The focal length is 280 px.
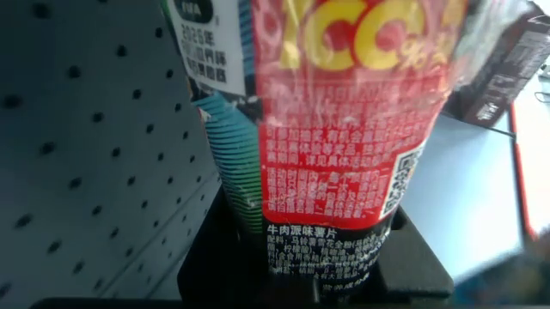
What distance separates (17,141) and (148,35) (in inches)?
3.02

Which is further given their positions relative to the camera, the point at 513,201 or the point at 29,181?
the point at 513,201

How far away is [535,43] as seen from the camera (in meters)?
0.34

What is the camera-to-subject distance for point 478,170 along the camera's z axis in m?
0.37

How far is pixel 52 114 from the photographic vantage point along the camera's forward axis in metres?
0.12

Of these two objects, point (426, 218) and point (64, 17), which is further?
point (426, 218)

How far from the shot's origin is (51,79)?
0.365 ft

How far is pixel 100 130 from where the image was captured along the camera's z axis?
0.14 meters

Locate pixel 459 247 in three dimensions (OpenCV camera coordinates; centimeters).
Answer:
(18.7, 9.3, 28.6)

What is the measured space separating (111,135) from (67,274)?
8.1 centimetres

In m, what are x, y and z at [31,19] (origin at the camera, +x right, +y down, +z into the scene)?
(-0.087, -0.049, 0.100)

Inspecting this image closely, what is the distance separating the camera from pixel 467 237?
295 mm

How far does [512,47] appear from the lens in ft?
1.16

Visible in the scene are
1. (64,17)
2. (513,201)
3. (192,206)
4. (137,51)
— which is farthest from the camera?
(513,201)

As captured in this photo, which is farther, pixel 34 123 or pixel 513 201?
pixel 513 201

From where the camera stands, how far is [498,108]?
16.17 inches

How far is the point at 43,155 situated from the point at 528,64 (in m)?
0.50

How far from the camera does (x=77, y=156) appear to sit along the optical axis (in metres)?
0.13

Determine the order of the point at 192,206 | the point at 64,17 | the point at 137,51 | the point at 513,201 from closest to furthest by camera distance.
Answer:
the point at 64,17 < the point at 137,51 < the point at 192,206 < the point at 513,201

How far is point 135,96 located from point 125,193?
0.06 metres

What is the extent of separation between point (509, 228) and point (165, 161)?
14.14 inches

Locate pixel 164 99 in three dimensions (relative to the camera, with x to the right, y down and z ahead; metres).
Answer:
(-0.068, -0.035, 0.171)
